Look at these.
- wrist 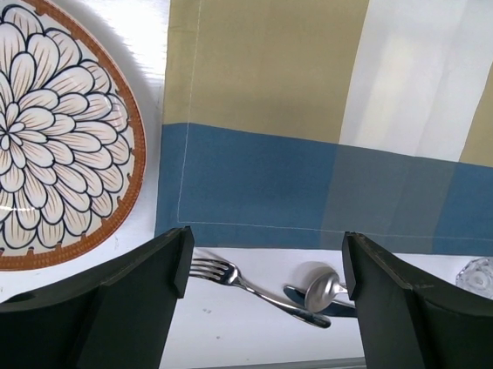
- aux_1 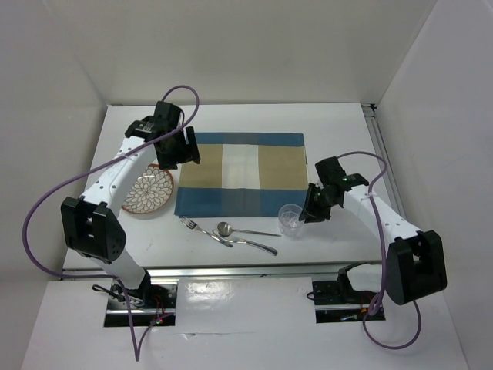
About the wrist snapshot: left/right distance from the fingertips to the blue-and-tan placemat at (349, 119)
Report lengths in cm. Probably 6.8 centimeters right.
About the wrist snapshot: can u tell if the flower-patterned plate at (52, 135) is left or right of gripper Going by the photo, left.
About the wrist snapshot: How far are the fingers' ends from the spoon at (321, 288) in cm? Looks like 23.3 centimeters.
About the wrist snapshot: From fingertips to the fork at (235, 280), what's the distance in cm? roughly 21.6 centimeters
